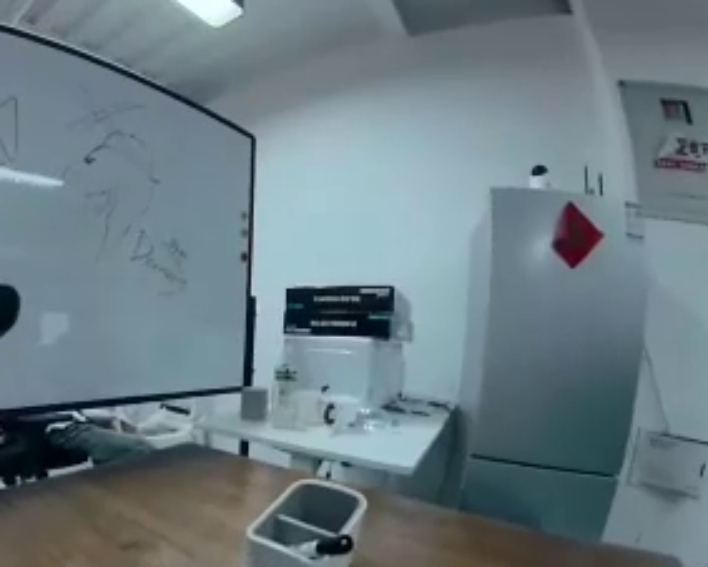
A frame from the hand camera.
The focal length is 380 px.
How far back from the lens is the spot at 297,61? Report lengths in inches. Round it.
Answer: 100 in
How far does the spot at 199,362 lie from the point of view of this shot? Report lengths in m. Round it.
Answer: 1.05 m
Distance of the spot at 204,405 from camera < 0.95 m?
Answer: no
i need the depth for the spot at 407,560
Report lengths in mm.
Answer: 418 mm
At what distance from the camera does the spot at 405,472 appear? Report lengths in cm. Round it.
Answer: 76 cm
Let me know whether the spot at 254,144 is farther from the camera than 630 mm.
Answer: yes
